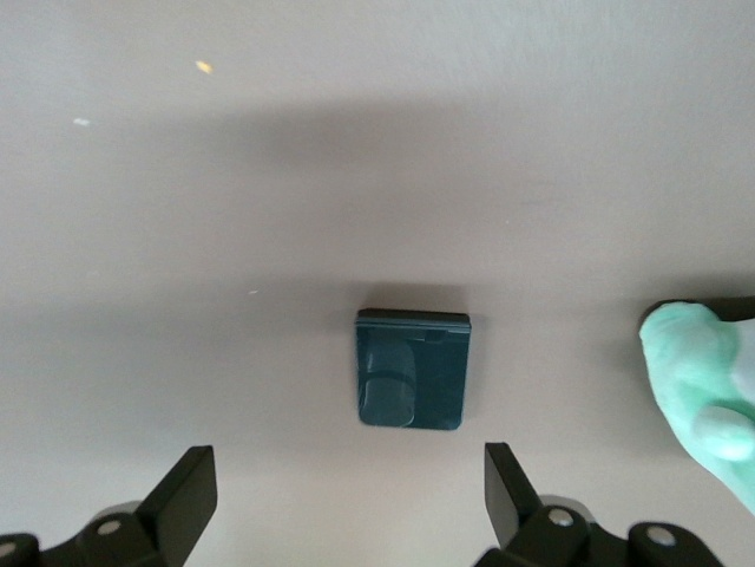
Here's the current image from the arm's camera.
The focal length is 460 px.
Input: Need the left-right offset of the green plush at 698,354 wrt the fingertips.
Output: Right 169 mm.
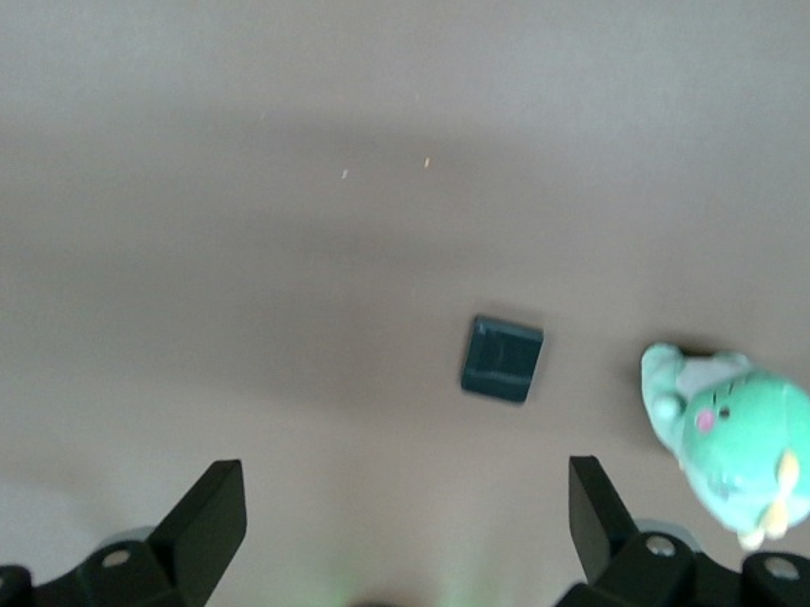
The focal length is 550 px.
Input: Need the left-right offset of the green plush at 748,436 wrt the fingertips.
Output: Right 233 mm.
